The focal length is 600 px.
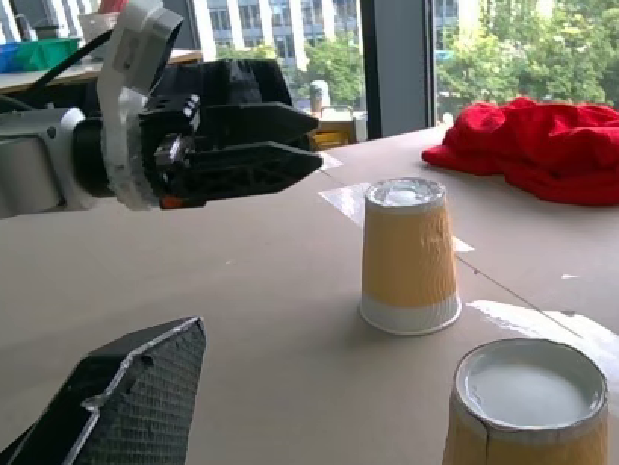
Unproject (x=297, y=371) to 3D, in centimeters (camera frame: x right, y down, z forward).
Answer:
(-0.7, 8.5, 36.1)

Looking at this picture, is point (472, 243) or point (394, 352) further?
point (472, 243)

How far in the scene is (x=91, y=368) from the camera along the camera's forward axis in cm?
7.5

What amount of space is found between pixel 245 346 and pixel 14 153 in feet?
0.573

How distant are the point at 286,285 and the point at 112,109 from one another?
0.189m

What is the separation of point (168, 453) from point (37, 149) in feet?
0.999

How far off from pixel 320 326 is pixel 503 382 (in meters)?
0.211

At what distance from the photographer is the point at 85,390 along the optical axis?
7.1 cm

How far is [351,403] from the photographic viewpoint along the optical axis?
32.5 cm

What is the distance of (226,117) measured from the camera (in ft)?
1.173

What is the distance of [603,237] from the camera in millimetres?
474

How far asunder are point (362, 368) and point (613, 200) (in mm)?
328

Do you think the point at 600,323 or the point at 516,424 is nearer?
the point at 516,424

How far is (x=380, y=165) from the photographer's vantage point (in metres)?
0.700

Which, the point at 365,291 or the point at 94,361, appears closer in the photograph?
the point at 94,361

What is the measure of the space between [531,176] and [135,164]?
0.400m

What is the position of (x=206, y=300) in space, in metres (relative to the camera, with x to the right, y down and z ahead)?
(-0.077, 0.052, 0.459)

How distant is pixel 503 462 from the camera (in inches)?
7.31

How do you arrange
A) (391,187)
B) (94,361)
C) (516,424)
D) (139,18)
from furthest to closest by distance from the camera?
(391,187) → (139,18) → (516,424) → (94,361)

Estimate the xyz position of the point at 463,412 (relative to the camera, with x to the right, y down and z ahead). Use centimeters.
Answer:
(5.1, 6.0, 19.4)

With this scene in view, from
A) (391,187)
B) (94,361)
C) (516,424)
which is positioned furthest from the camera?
(391,187)

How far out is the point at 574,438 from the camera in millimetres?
181

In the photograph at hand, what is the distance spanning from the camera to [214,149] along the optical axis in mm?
354
